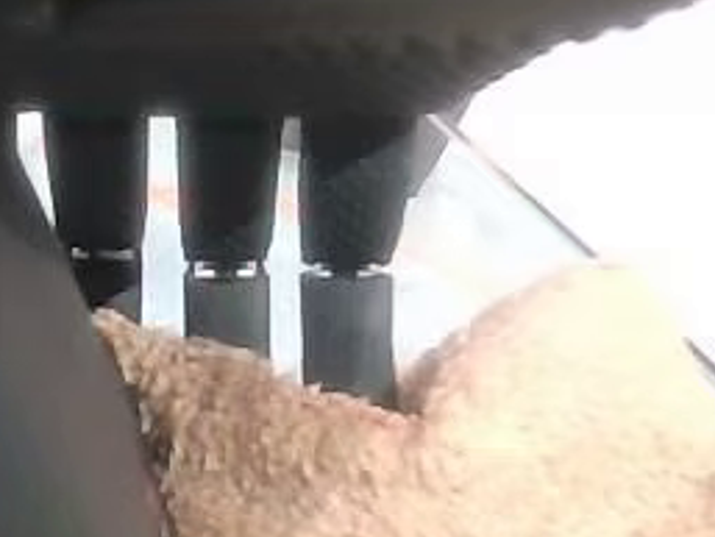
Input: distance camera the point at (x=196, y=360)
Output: 97 mm
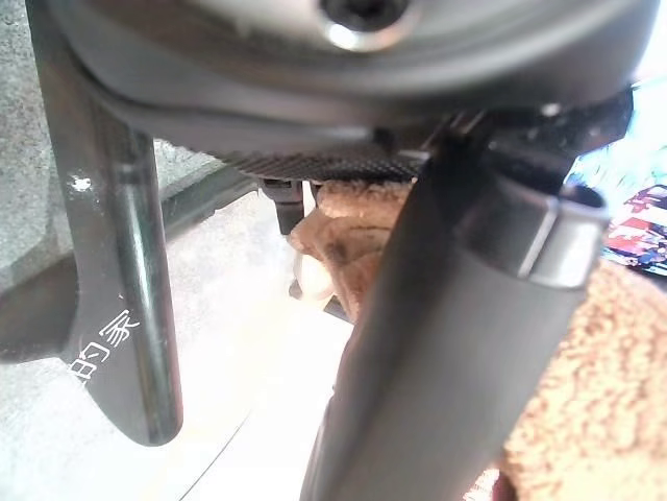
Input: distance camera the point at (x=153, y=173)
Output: 240 mm
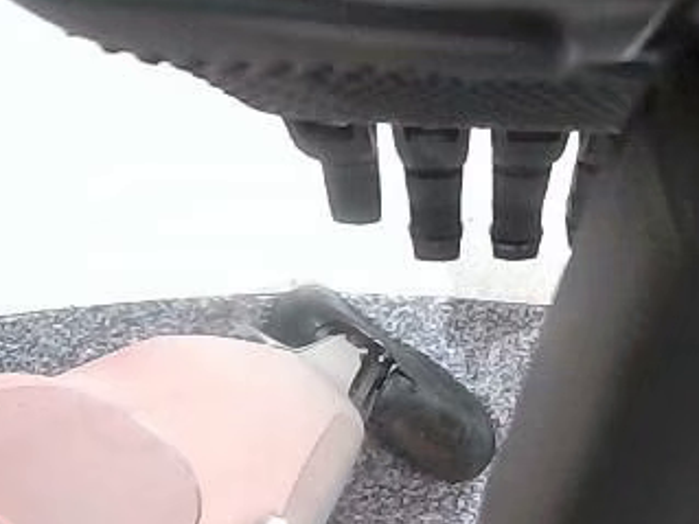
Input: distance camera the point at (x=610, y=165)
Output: 68 mm
